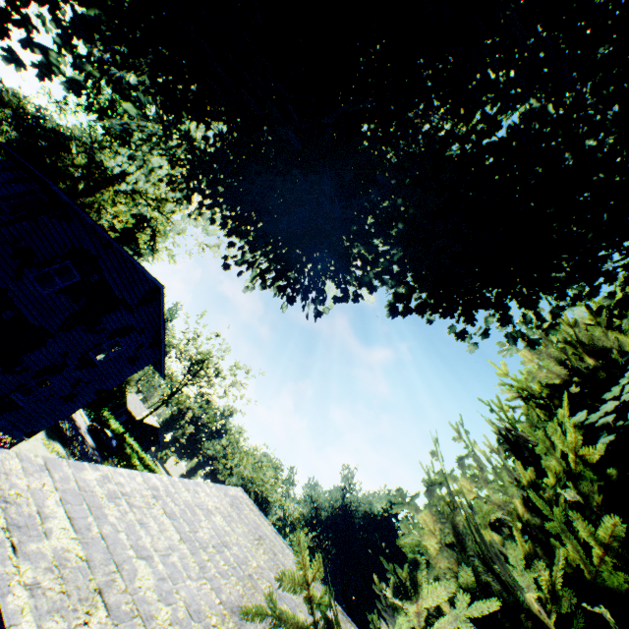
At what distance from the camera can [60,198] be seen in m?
12.9

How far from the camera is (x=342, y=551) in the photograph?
194 ft

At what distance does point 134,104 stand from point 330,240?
12500 millimetres

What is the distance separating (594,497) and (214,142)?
41.5ft

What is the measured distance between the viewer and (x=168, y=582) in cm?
388

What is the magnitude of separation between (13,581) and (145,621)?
134cm

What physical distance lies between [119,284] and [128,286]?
455 mm

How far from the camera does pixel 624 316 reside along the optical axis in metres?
7.67

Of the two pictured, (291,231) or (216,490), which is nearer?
(291,231)

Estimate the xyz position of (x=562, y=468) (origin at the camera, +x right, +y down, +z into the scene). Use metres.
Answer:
(4.24, 2.63, 5.38)

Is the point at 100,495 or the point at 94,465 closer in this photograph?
the point at 100,495

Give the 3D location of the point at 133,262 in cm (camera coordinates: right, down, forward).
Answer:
(-935, -266, 1622)

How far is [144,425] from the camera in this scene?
6231cm

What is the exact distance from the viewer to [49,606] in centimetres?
265

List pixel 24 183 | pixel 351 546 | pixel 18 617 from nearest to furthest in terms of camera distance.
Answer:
pixel 18 617, pixel 24 183, pixel 351 546

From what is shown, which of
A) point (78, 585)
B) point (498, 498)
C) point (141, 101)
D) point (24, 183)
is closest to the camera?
point (78, 585)

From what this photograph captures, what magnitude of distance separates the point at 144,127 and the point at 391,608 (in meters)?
16.8

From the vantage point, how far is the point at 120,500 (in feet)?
14.8

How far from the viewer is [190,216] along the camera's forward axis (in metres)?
11.2

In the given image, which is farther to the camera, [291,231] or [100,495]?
[291,231]

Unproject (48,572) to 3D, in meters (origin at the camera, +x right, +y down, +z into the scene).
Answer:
(-2.44, 2.37, 2.88)

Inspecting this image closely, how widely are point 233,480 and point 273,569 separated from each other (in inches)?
3162

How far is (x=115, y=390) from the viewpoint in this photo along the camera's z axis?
33562mm
